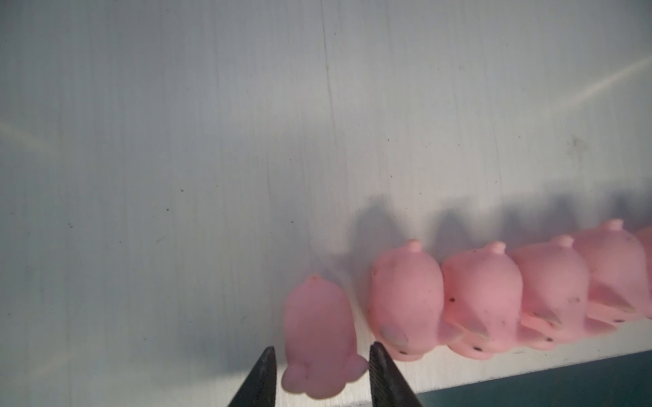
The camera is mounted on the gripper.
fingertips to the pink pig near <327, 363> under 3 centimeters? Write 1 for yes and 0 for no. 1
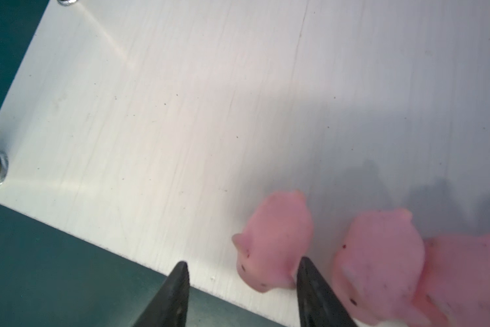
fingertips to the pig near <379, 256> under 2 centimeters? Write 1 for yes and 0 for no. 0
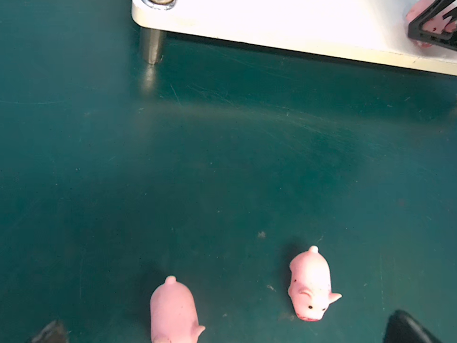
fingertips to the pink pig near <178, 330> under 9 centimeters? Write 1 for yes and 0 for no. 0
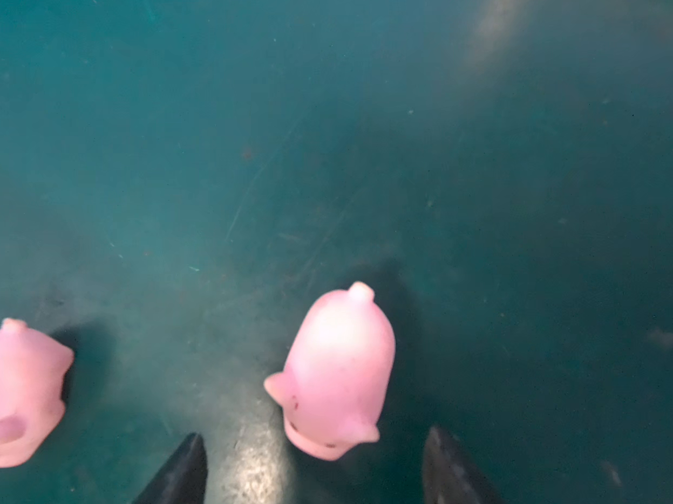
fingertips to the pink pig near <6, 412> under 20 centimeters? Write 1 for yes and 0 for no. 1
